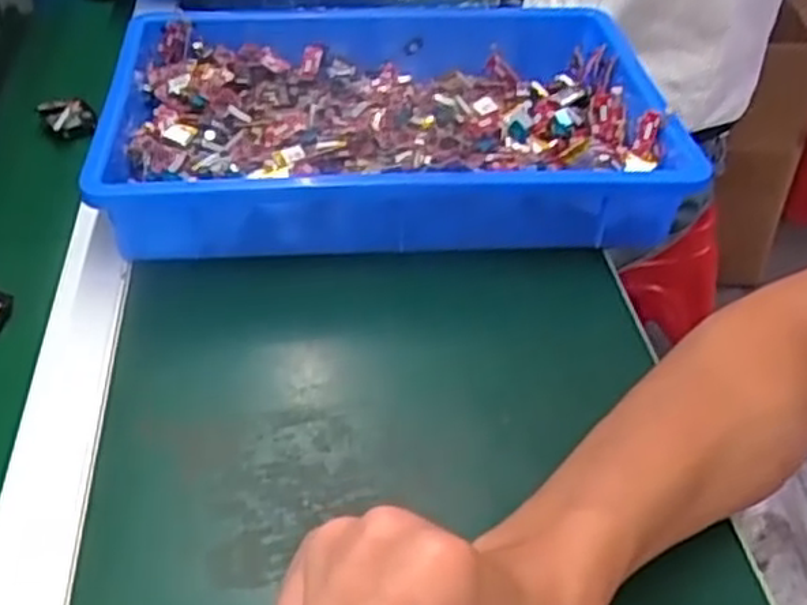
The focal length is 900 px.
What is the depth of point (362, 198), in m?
0.601
